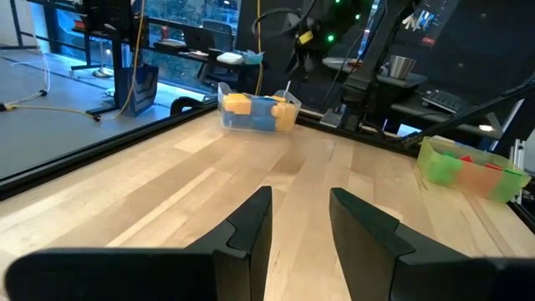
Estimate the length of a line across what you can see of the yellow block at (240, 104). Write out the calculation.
Real span ≈ 6.1 cm
Edges: (223, 104), (250, 104)
Span in pixels = 250 − 223 = 27 px
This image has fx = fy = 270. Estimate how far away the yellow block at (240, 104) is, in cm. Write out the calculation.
Depth = focal length × real span / span in pixels = 270 × 6.1 / 27 = 61.0 cm
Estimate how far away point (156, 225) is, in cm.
32.5
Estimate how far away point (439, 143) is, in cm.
66.2
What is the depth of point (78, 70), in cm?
351.8
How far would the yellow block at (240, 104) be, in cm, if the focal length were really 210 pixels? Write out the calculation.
Depth = focal length × real span / span in pixels = 210 × 6.1 / 27 = 47.4 cm
